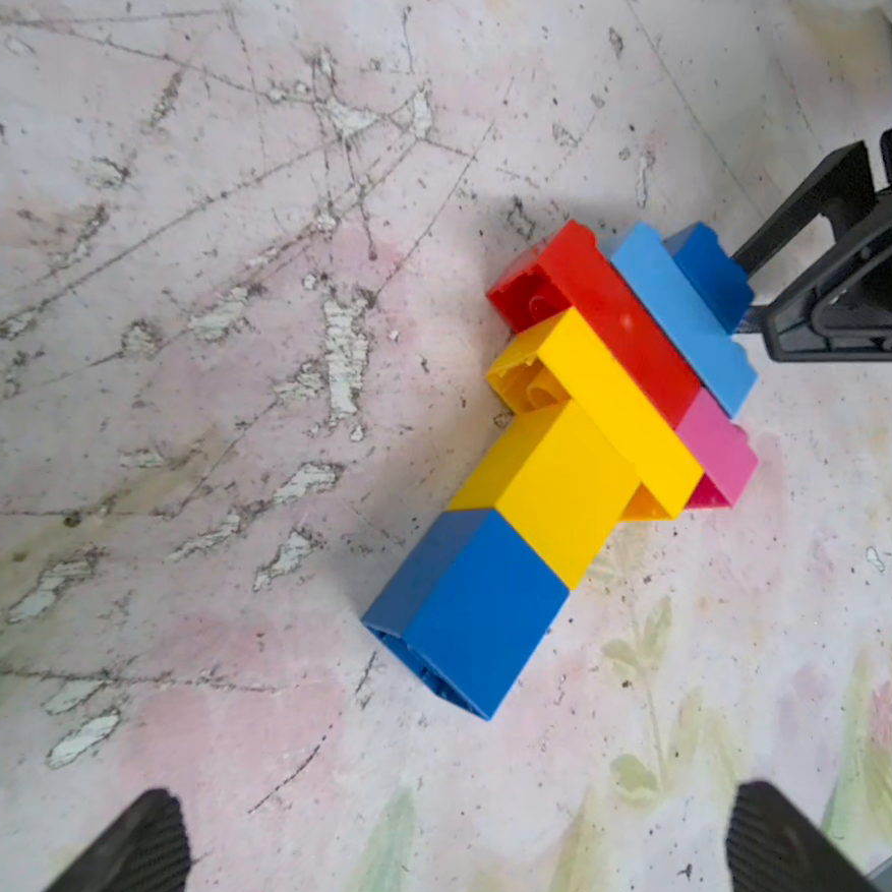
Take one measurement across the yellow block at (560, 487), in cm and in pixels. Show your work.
Actual span ≈ 4.0 cm
Edge pixels: (495, 444), (615, 523)
Span in the image = √((615 − 495)² + (523 − 444)²) = 144 px
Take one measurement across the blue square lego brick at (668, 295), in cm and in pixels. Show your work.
Actual span ≈ 6.2 cm
Edge pixels: (625, 237), (746, 398)
Span in the image = √((746 − 625)² + (398 − 237)²) = 201 px
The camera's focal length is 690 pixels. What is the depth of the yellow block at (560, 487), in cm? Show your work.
Depth = focal length × actual span ÷ span in the image = 690 × 4.0 ÷ 144 = 19.2 cm
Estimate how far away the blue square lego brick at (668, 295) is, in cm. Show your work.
Depth = focal length × actual span ÷ span in the image = 690 × 6.2 ÷ 201 = 21.3 cm
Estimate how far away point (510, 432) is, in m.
0.20
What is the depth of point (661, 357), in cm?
20.7
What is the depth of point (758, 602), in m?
0.29
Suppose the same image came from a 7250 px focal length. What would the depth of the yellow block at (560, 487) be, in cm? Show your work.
Depth = focal length × actual span ÷ span in the image = 7250 × 4.0 ÷ 144 = 201.4 cm
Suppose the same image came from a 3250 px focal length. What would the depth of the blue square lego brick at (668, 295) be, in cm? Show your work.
Depth = focal length × actual span ÷ span in the image = 3250 × 6.2 ÷ 201 = 100.2 cm
